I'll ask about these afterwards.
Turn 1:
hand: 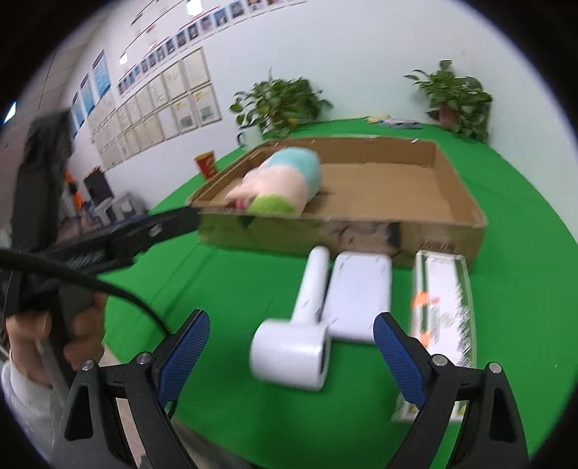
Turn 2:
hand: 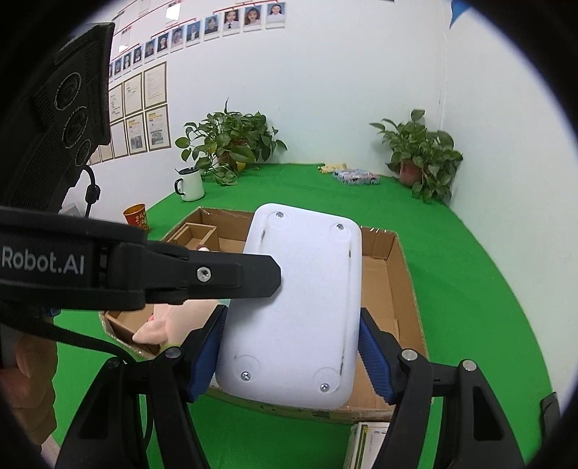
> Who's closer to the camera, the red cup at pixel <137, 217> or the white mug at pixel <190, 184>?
The red cup is in front.
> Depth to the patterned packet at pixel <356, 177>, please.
About 0.949 meters from the camera.
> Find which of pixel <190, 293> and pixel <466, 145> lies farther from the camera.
Pixel <466, 145> lies farther out.
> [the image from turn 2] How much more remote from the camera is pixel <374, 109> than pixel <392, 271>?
By about 0.554 meters.
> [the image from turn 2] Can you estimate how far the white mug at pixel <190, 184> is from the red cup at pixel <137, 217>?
I'd say 0.273 meters.
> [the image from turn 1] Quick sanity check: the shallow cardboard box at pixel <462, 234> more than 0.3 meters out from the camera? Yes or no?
no
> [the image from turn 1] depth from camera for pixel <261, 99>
Roughly 1.066 meters from the viewpoint.
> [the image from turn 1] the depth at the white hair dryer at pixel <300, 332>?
Approximately 0.184 meters.
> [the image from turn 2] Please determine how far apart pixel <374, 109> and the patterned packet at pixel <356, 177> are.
About 0.459 meters, straight-line.
